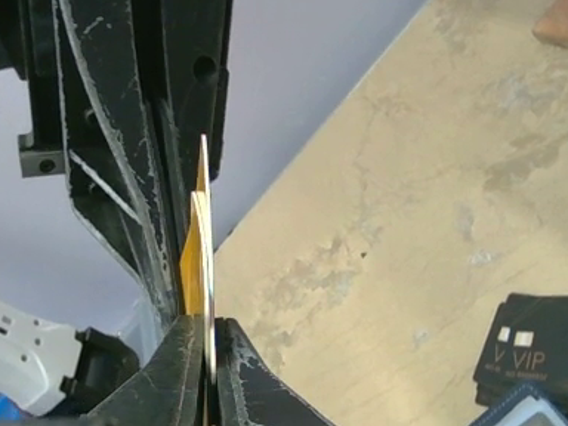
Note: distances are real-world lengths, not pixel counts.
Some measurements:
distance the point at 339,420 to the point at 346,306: 10 centimetres
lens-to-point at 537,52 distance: 53 centimetres
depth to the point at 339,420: 47 centimetres
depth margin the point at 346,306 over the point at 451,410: 13 centimetres
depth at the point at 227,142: 80 centimetres
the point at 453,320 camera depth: 45 centimetres
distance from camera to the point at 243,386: 10 centimetres
